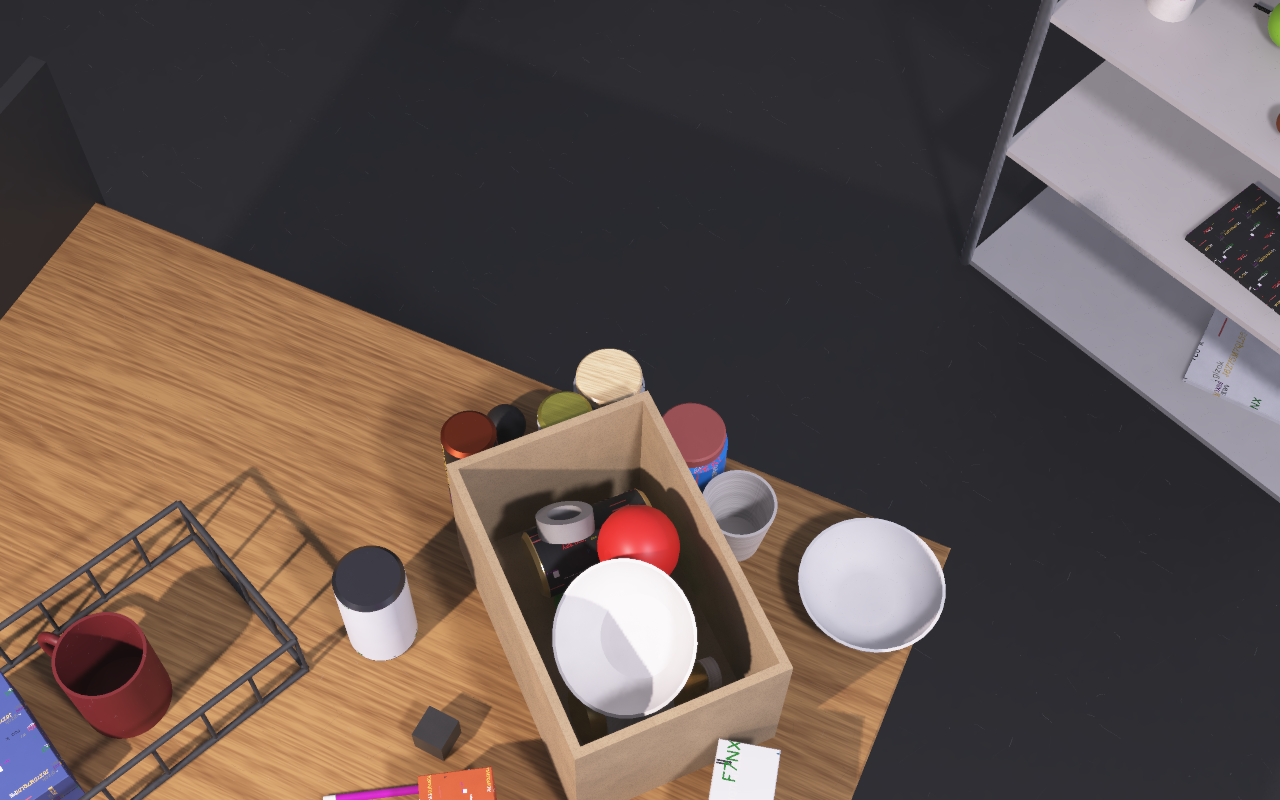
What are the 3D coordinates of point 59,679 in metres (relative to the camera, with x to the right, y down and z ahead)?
(-0.509, 0.245, 1.414)

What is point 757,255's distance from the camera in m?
2.627

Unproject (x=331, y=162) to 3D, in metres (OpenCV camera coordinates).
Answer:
(-0.518, -0.399, 2.708)

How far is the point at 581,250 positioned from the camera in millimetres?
2624

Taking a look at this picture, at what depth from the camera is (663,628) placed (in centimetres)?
142.6

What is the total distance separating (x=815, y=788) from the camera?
1482mm

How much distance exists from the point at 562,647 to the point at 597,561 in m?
0.098

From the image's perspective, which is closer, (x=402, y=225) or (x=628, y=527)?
(x=628, y=527)

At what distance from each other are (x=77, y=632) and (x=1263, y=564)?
5.515 feet

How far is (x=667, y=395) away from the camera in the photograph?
8.148 ft

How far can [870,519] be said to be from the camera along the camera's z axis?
1583 mm

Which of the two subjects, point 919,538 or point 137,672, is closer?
point 137,672

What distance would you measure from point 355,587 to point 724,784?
1.216 ft

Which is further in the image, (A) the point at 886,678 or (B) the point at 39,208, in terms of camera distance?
(B) the point at 39,208

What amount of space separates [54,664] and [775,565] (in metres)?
0.678

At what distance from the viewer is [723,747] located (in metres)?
1.423

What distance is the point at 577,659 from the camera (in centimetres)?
143.7

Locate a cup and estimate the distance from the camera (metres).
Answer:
(741, 509), 1.610 metres
